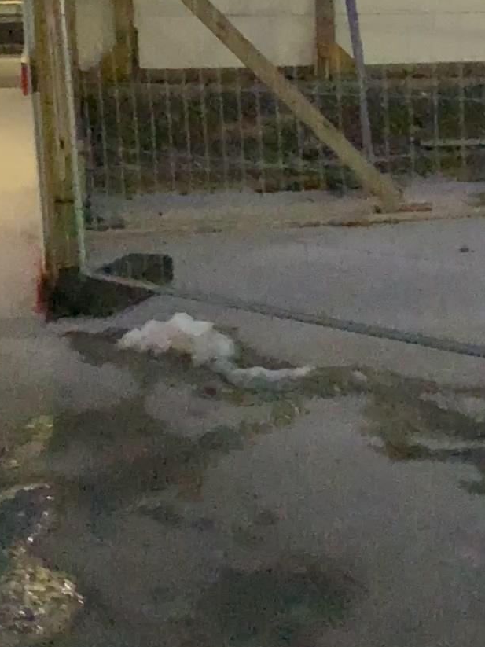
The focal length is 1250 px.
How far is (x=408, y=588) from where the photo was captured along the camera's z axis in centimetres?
308

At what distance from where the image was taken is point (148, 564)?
3293 mm

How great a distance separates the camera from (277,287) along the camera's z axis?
4973mm

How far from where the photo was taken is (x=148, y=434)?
416cm

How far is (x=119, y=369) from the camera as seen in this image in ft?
15.7

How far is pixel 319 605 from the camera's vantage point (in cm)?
303

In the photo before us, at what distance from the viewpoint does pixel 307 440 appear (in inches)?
158

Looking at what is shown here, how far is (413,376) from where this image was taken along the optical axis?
449 centimetres

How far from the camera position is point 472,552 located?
323cm
